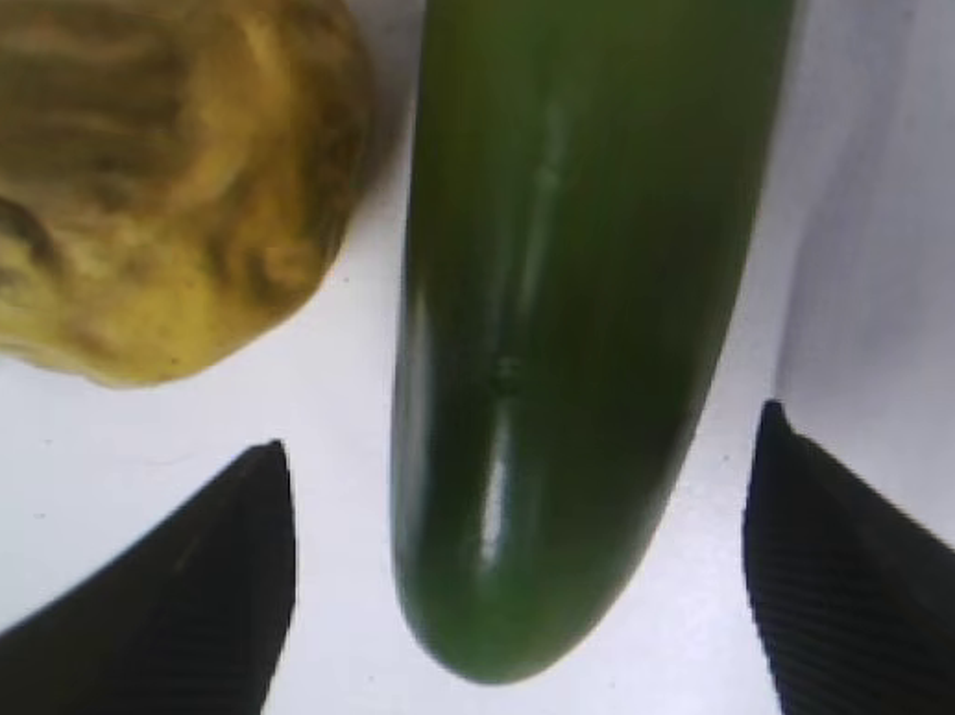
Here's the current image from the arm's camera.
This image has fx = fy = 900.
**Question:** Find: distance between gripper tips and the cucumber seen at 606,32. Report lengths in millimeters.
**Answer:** 60 mm

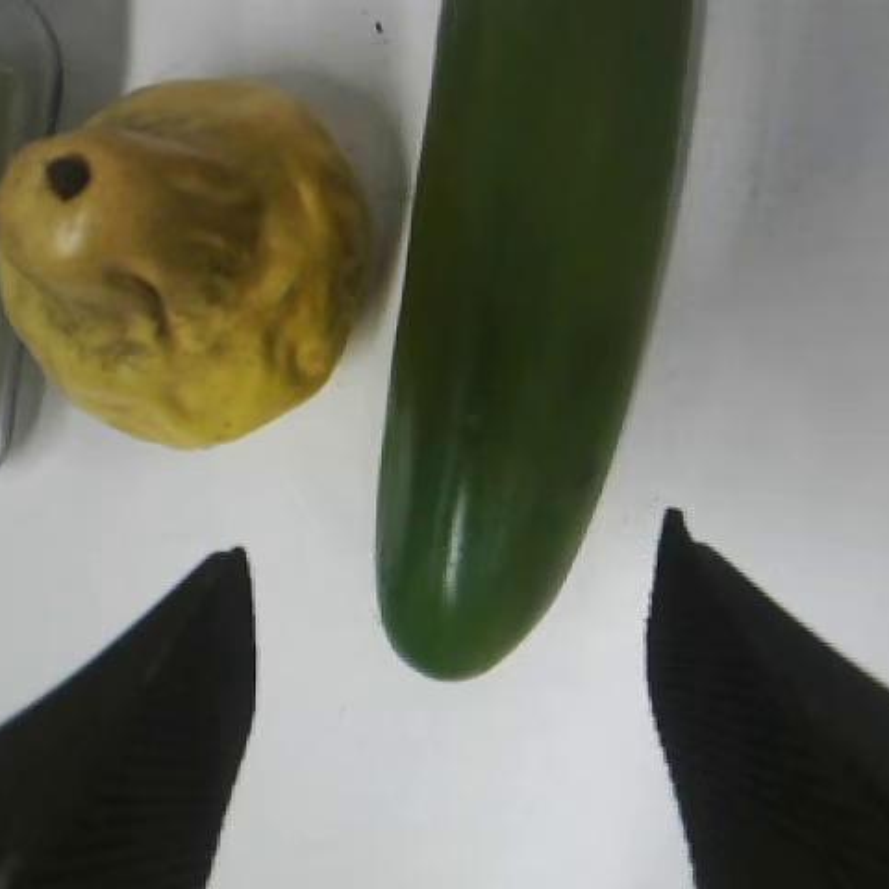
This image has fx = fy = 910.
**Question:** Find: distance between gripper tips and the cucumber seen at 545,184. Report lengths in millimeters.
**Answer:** 73 mm

